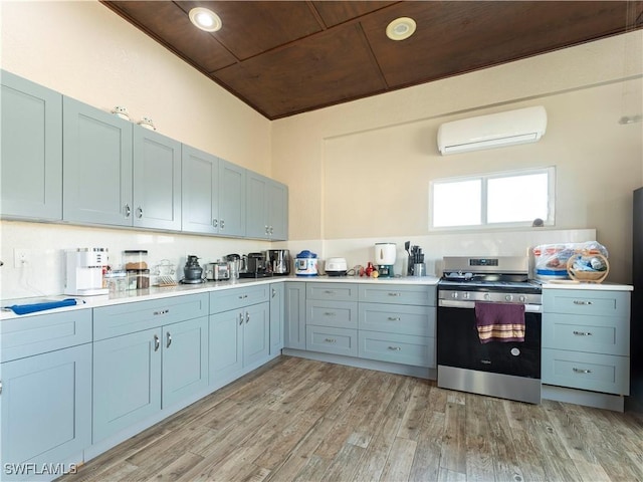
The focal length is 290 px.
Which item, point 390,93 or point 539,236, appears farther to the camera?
point 390,93

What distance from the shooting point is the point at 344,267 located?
3412mm

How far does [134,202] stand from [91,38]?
1261 millimetres

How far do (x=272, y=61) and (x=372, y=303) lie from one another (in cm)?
257

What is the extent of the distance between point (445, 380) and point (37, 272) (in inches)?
120

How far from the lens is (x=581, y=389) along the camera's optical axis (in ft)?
7.16

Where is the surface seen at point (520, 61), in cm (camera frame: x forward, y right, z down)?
(286, 195, -175)

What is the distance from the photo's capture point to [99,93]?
2.19 meters

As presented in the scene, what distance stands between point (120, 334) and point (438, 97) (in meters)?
3.55

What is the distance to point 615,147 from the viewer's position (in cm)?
259

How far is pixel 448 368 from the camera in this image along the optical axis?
8.07ft

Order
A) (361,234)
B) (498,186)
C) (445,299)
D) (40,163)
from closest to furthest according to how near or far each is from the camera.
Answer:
(40,163) < (445,299) < (498,186) < (361,234)

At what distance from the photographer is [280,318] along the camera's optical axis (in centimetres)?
325

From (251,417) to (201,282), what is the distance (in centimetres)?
125

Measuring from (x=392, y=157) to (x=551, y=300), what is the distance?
2113mm

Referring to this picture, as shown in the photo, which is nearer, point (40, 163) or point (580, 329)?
point (40, 163)

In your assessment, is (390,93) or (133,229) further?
(390,93)

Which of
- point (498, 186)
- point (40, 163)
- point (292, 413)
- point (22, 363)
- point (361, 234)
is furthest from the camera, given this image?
point (361, 234)

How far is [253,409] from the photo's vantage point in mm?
2137

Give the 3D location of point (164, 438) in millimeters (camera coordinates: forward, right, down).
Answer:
(1800, -969, 1216)

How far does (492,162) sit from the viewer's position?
3004mm

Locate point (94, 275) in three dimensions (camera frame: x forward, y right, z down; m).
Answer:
(1.90, -1.47, 0.23)

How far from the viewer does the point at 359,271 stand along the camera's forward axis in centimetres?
354
